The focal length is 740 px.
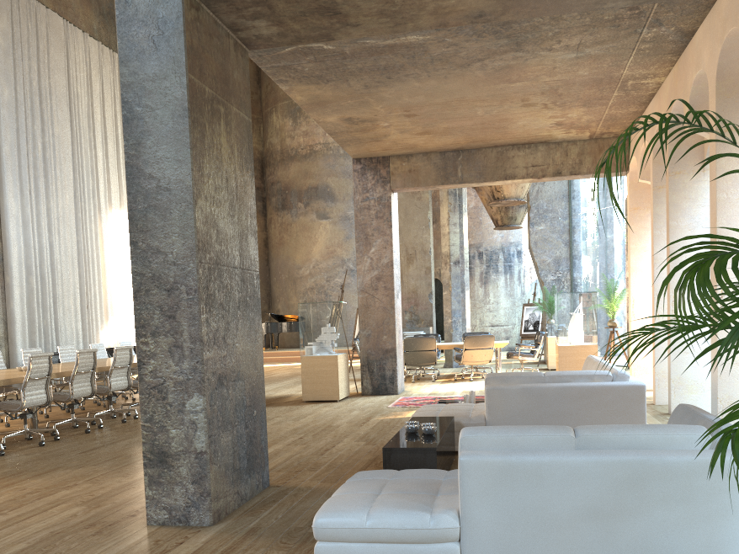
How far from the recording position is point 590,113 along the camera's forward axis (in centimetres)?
1016

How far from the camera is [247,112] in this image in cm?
562

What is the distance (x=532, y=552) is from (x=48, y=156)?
16.7 meters

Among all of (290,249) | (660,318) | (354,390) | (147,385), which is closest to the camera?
(147,385)

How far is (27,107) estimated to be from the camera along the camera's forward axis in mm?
16761

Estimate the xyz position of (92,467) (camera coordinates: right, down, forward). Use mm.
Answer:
(-2527, 1728, 6563)

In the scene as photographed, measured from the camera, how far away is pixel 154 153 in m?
4.62

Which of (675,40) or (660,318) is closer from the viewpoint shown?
(675,40)

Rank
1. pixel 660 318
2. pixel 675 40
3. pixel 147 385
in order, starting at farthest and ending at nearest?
pixel 660 318
pixel 675 40
pixel 147 385

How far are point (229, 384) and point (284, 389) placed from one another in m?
9.05

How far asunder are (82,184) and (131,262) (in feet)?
50.1

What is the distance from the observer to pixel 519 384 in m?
6.46

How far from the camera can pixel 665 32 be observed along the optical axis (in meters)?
7.39

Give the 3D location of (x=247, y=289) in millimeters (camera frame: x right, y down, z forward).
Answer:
(-879, 91, 5341)

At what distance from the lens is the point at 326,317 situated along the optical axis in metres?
44.0

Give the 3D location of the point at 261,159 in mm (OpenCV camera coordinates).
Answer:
(-4066, -4354, 28589)

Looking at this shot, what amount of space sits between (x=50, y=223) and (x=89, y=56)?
4.91 meters

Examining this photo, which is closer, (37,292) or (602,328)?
(37,292)

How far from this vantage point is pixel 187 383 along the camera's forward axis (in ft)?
14.8

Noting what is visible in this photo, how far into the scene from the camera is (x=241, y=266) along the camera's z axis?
5258 mm

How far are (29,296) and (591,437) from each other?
50.5ft

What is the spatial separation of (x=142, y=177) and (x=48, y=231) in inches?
543

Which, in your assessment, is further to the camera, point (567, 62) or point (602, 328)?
point (602, 328)
